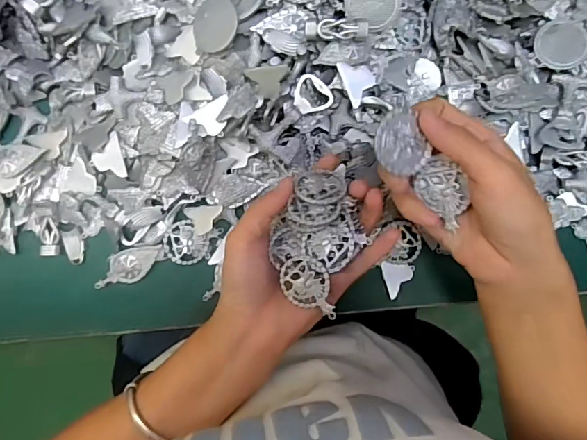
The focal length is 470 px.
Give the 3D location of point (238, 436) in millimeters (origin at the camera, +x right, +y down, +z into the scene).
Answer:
(-25, 99, 226)

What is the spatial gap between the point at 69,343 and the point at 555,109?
1246 mm

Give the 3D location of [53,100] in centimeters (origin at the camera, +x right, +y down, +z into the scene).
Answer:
(-19.3, -9.7, 37.6)

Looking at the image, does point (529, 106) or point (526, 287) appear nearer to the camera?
point (526, 287)

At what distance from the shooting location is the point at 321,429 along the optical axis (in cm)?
22.5

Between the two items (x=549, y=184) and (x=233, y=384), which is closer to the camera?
(x=233, y=384)

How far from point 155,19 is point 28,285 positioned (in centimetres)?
23.5

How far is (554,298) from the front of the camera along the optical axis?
0.275 m

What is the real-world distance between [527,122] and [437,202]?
0.155 metres

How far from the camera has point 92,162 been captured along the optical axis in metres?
0.358

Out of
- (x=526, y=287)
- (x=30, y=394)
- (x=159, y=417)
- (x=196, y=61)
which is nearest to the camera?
(x=526, y=287)

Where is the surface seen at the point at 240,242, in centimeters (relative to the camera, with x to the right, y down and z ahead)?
(-3.5, 1.4, 31.0)

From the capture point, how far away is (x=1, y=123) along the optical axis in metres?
0.384

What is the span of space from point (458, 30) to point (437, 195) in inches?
6.33

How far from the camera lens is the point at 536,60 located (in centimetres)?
36.3

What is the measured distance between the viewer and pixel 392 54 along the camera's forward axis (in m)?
0.347

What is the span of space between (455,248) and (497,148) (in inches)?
2.54

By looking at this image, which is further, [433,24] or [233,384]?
[433,24]

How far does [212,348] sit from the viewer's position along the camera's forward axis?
0.311 metres

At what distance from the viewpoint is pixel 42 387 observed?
1.214 metres

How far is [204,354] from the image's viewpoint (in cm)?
31.1

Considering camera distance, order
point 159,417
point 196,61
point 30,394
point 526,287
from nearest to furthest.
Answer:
point 526,287 < point 159,417 < point 196,61 < point 30,394

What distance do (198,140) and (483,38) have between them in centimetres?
23.5
